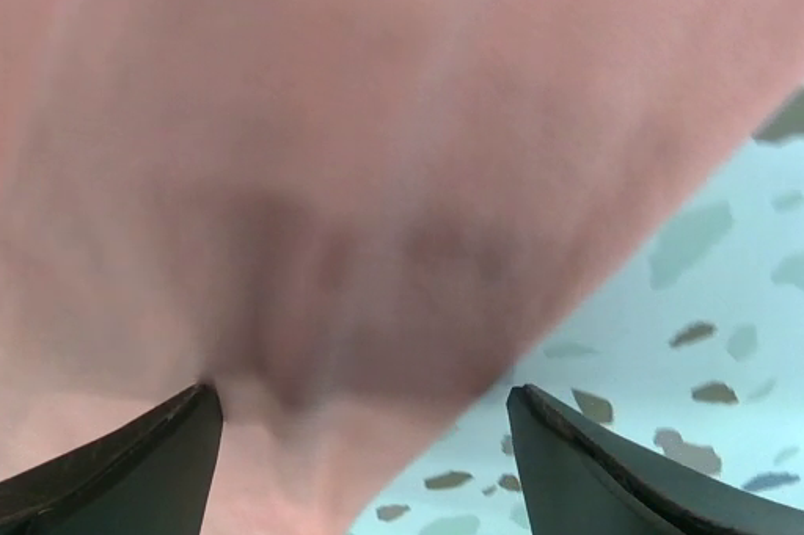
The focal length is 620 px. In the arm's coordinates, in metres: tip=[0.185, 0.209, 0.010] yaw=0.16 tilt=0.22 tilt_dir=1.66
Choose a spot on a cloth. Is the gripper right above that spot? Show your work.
Cloth: pixel (311, 174)
Going straight down, the gripper lands at: (361, 390)
Error right in the image: about -0.009 m
Error up in the image: about 0.058 m
Image right, in the arm's axes = (cos(yaw), sin(yaw)) = (cos(0.16), sin(0.16)) = (0.987, 0.159)
Image up, in the arm's axes = (-sin(yaw), cos(yaw)) = (-0.159, 0.987)
Move = error right * image right + error up * image up = -0.009 * (0.987, 0.159) + 0.058 * (-0.159, 0.987) = (-0.018, 0.056) m
New position = tip + move = (0.185, 0.209) + (-0.018, 0.056) = (0.167, 0.265) m
Distance to move = sqrt((-0.018)^2 + 0.056^2) = 0.059 m
Lined up (within 0.02 m)? 0.059 >= 0.02, so no
